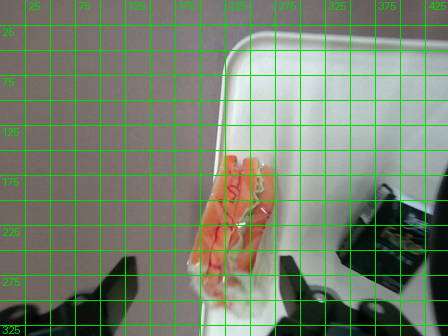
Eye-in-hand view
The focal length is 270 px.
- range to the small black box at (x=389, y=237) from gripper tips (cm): 14.0
